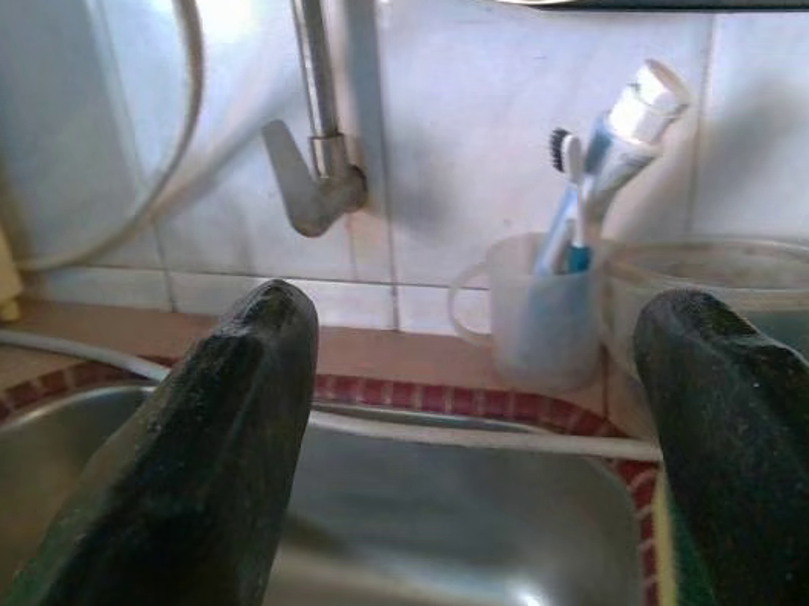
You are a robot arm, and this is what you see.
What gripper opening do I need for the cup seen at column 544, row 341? Approx. 9.3 centimetres
